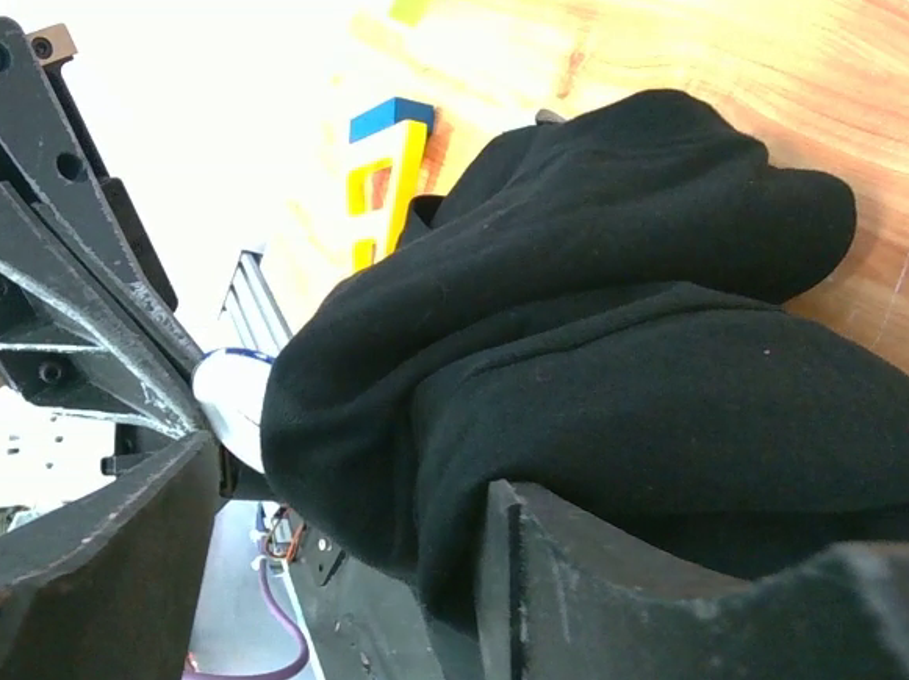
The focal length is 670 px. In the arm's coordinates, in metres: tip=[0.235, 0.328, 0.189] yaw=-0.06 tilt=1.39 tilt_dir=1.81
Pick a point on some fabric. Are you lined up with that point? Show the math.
Fabric: at (567, 350)
Going straight down, the gripper lands at: (766, 504)
Gap right in the image ≈ 0.038 m (measured in the arm's xy plane; from this camera angle, the point appears left of the landing spot)
Gap up in the image ≈ 0.017 m
Image right, in the arm's axes = (cos(yaw), sin(yaw)) = (cos(-0.06), sin(-0.06)) = (0.998, -0.060)
Image up, in the arm's axes = (-sin(yaw), cos(yaw)) = (0.060, 0.998)
Move = gap right · image right + gap up · image up = 0.038 · (0.998, -0.060) + 0.017 · (0.060, 0.998) = (0.039, 0.015) m
Target = tip + move = (0.235, 0.328) + (0.039, 0.015) = (0.274, 0.343) m
Length of the move = √(0.039² + 0.015²) = 0.042 m
Lined up (within 0.02 m)? 0.042 ≥ 0.02, so no
